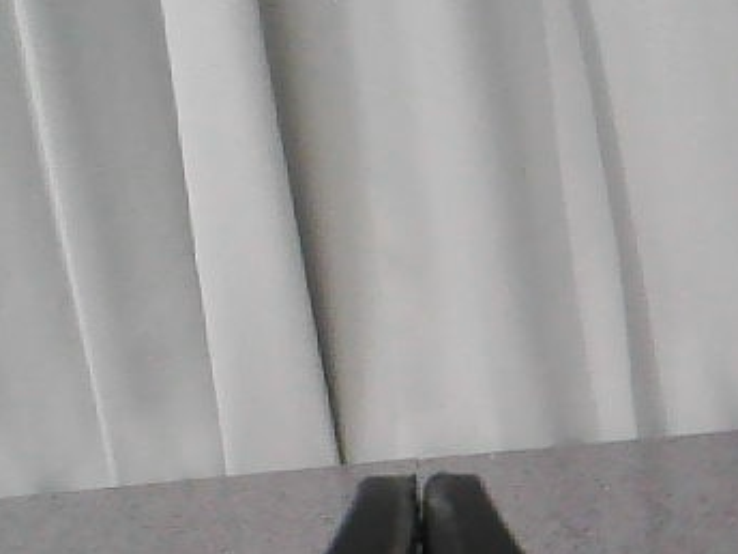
The distance from the camera to point (108,82) is 0.81 m.
Looking through the camera, point (127,471) is about 0.88 m away.
Measured point to point, point (108,82) and point (668,338) are 0.46 m apart.
From the viewpoint of this photo, point (333,351) is 0.84 m away.
Point (372,361) is at a depth of 0.85 m.
